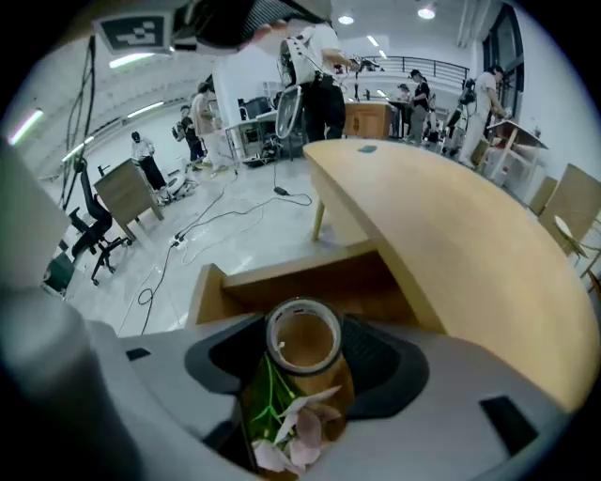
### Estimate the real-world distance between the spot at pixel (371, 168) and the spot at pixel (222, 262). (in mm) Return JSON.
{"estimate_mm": 750}

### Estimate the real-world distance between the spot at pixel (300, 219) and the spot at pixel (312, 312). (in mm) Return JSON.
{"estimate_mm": 816}

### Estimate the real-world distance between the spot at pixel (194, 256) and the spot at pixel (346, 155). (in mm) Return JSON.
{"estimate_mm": 908}

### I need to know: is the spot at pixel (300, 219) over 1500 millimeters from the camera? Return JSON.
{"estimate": false}

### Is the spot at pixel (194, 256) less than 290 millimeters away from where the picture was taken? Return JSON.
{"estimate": false}

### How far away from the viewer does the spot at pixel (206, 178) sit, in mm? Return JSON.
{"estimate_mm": 1960}

